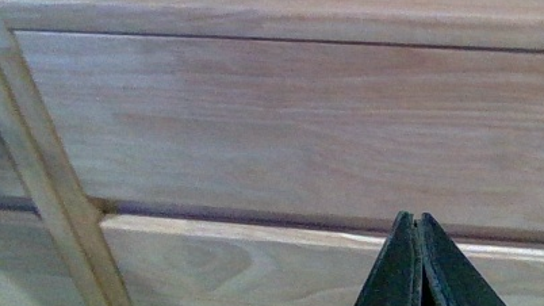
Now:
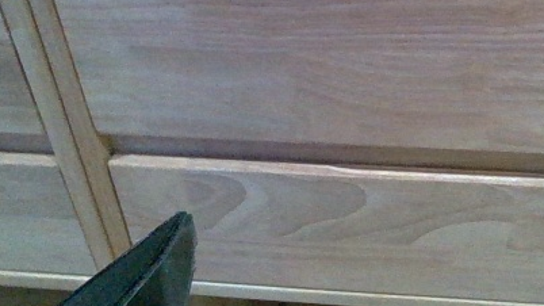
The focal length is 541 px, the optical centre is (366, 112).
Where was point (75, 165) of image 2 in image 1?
[64, 227]
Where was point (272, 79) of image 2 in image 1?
[278, 151]
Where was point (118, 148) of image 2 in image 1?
[109, 210]
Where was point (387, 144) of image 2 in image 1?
hidden
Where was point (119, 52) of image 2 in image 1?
[104, 119]
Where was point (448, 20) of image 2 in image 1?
[485, 98]
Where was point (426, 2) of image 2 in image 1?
[460, 78]
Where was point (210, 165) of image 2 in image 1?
[211, 231]
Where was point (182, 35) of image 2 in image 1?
[173, 105]
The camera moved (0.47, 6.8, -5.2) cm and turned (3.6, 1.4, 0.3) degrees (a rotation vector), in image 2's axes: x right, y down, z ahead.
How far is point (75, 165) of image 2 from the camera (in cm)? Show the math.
Match in image 1: (64, 227)
Lens distortion: small
With the camera's turn undone = (64, 227) rotated by (-3.6, -1.4, -0.3) degrees = (42, 267)
Parallax in y = 267 - 165 = 102 px
Pixels from centre = 267 - 112 = 155 px
Depth = (focal length · move down - pixels from centre · move ahead) / parallax = (541 · 6.8 - 155 · (-5.2)) / 102 = (3678.8 - (-806)) / 102 = 4484.8 / 102 = 44.0 cm
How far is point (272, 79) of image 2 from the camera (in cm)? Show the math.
Match in image 1: (278, 151)
Lens distortion: small
With the camera's turn undone = (278, 151) rotated by (-3.6, -1.4, -0.3) degrees = (264, 186)
Parallax in y = 186 - 79 = 107 px
Pixels from centre = 186 - 112 = 74 px
Depth = (focal length · move down - pixels from centre · move ahead) / parallax = (541 · 6.8 - 74 · (-5.2)) / 107 = (3678.8 - (-384.8)) / 107 = 4063.6 / 107 = 38.0 cm
